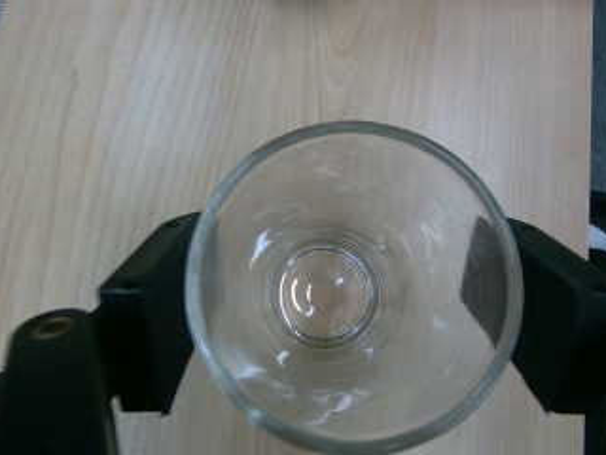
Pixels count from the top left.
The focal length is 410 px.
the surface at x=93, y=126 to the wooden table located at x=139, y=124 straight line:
2.2 cm.
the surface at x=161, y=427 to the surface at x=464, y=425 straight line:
13.0 cm.
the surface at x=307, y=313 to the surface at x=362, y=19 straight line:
14.9 cm.
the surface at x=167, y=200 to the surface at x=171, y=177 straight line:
1.1 cm.
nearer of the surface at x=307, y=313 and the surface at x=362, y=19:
The surface at x=307, y=313.
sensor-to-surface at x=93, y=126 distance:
19.8 cm.
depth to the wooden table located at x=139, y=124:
19.9 cm.
